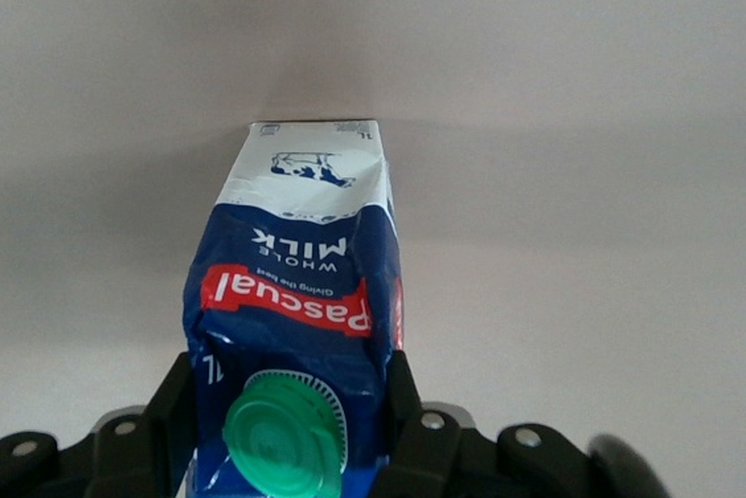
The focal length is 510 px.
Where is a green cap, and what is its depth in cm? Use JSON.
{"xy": [285, 435], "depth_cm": 13.2}
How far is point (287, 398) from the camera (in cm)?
13.2
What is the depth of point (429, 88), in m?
0.288
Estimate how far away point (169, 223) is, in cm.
33.7
